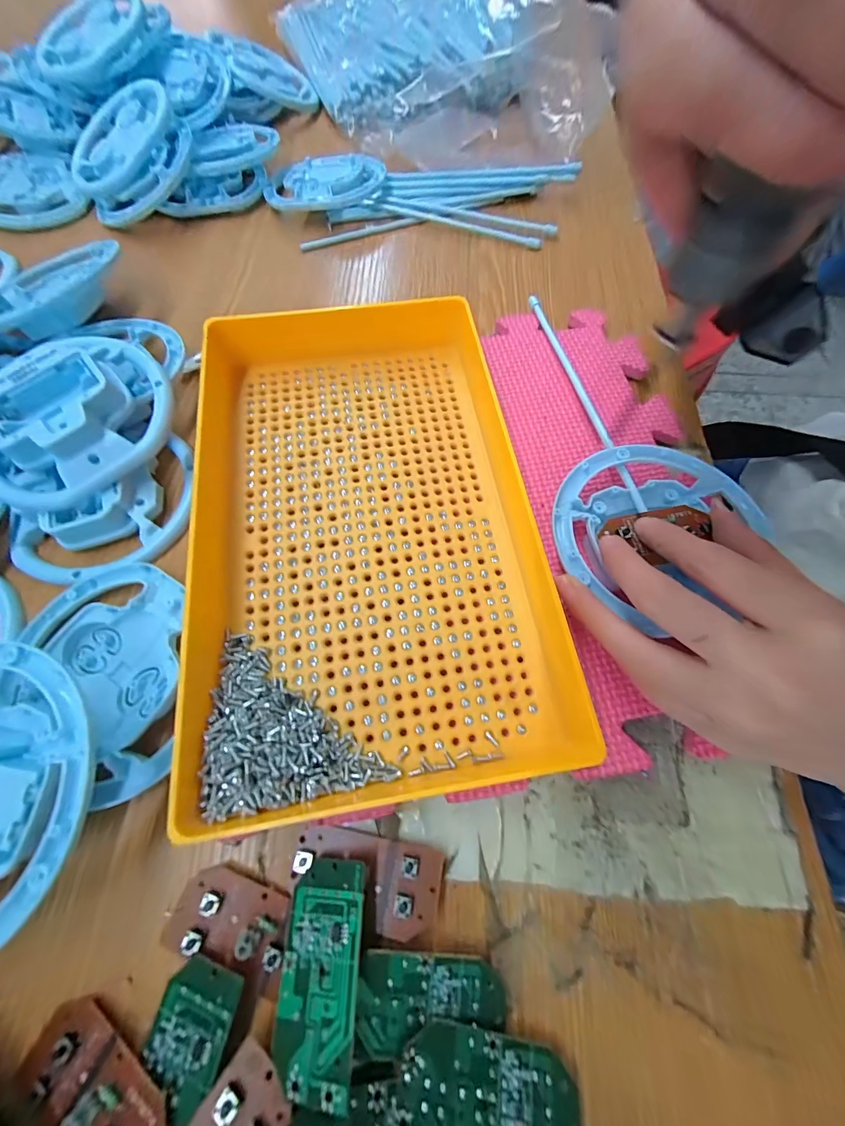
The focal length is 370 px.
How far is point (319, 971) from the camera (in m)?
0.13
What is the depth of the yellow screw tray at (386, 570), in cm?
18.8
